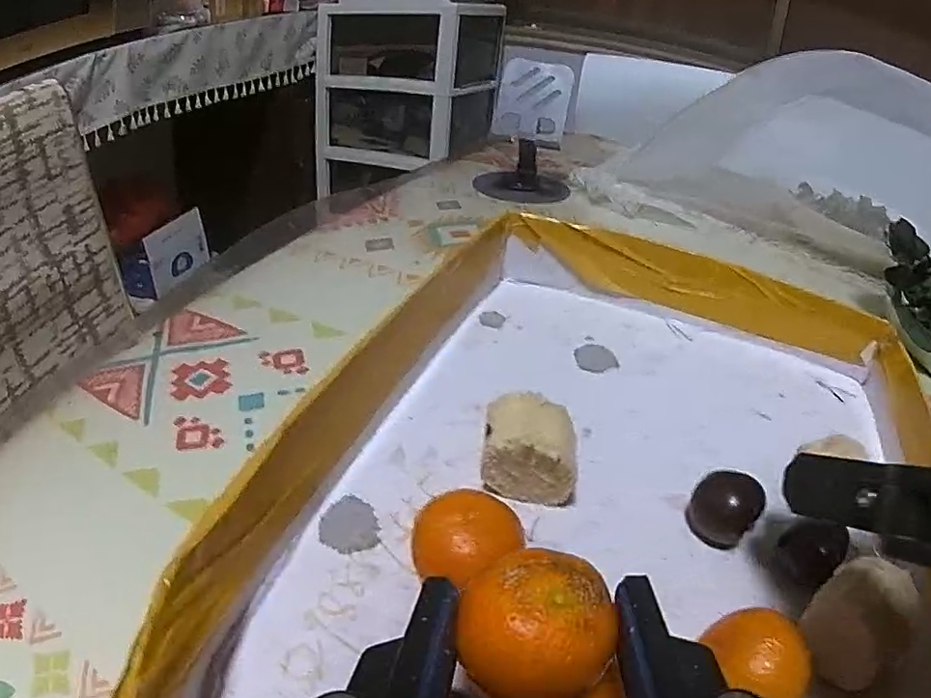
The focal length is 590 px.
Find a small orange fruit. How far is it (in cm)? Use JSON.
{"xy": [465, 532], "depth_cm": 16.7}
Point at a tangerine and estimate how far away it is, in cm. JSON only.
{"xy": [761, 654], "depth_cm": 14.2}
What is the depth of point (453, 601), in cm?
11.2
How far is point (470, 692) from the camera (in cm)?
15.4
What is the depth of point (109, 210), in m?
1.041
